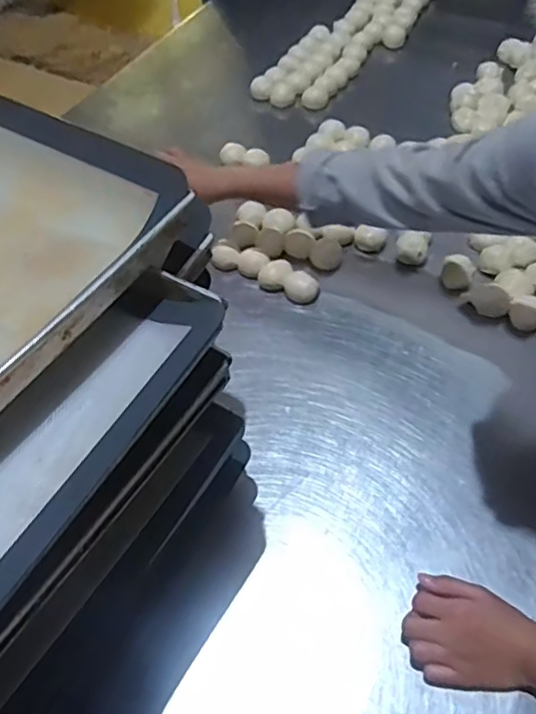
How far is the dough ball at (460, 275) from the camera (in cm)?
80.6
